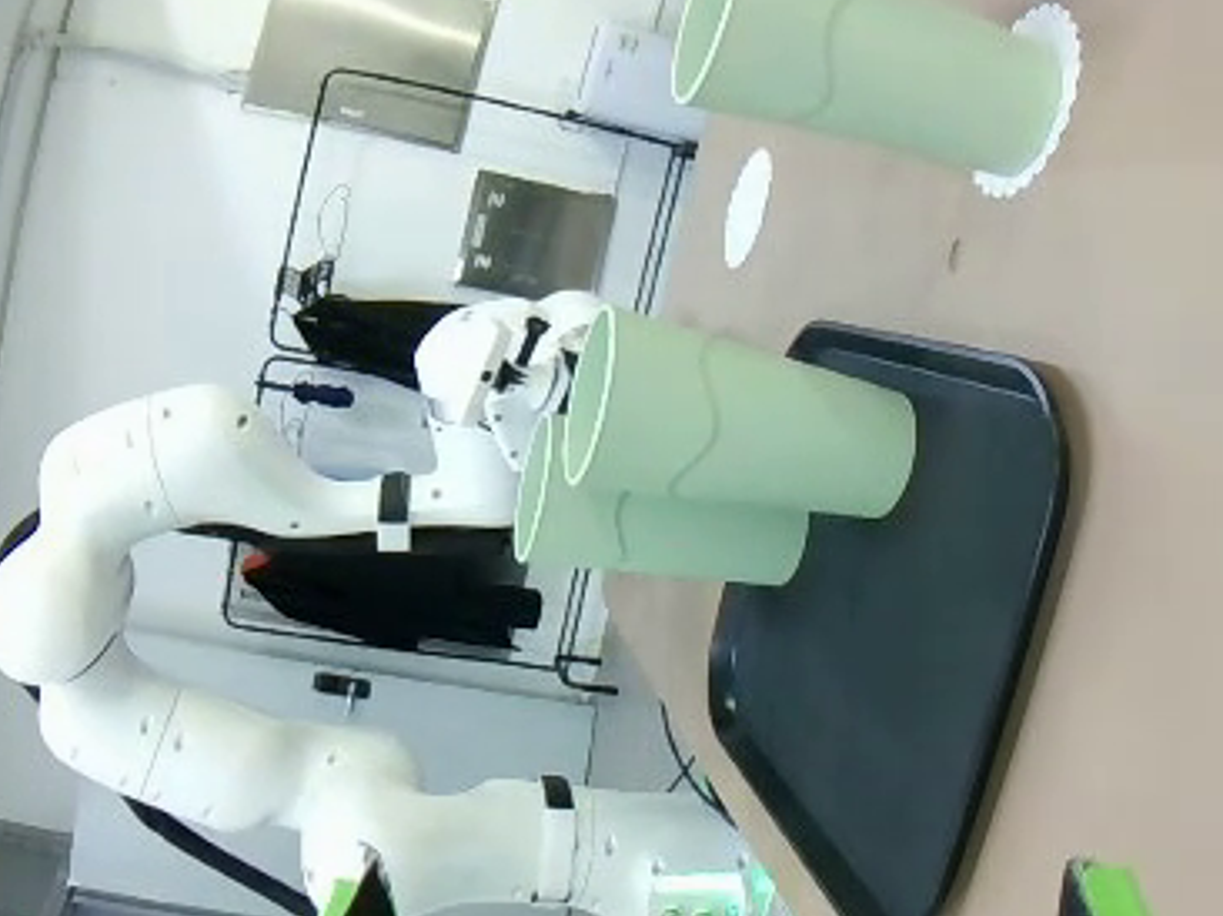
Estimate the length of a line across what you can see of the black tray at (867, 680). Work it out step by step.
Real size ≈ 26.5 cm
Edge pixels: (810, 870), (950, 347)
Size in the image = √((950 − 810)² + (870 − 347)²) = 541 px
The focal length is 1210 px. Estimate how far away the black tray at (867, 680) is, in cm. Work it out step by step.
Distance = focal length × real size ÷ size in the image = 1210 × 26.5 ÷ 541 = 59.3 cm
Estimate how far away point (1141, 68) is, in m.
0.438
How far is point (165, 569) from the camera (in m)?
4.058
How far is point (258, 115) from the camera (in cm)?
382.4
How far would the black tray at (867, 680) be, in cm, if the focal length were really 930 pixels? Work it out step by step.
Distance = focal length × real size ÷ size in the image = 930 × 26.5 ÷ 541 = 45.6 cm
